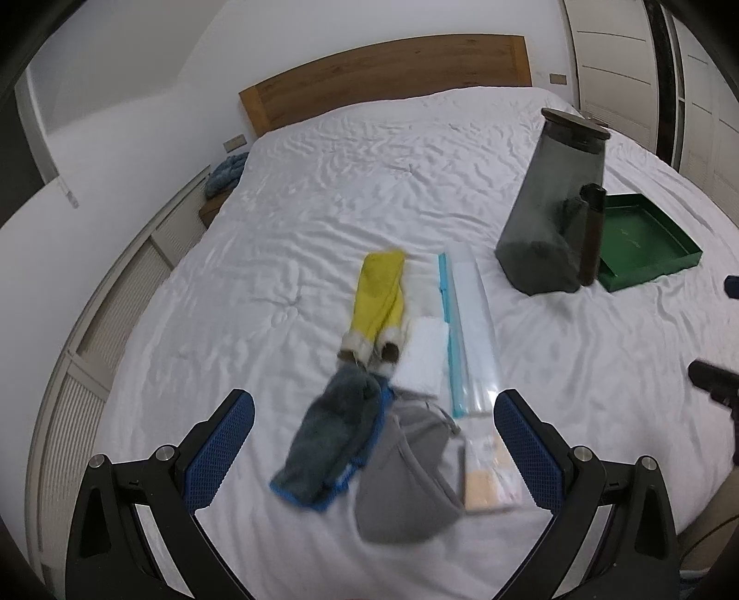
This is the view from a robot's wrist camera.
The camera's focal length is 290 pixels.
Based on the image, is the white cloth located at x=419, y=371 more than 2 cm across? Return JSON.
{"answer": true}
Regarding the picture, is the grey drawstring pouch down or up from the white cloth located at x=419, y=371? Return JSON.
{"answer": "down"}
